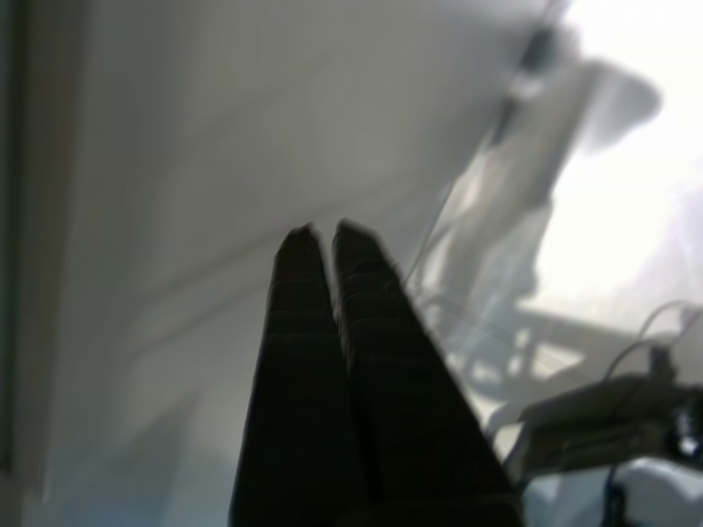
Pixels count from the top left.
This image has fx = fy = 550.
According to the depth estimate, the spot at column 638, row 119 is 75.1 centimetres from the camera.
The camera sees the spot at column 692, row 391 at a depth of 81.8 centimetres.
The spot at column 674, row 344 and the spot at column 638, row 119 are 31.7 centimetres apart.
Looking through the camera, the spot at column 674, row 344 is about 81.6 centimetres away.
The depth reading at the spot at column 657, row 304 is 81.0 centimetres.
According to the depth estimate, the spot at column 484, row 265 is 88.6 centimetres from the camera.
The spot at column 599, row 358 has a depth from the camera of 86.2 centimetres.
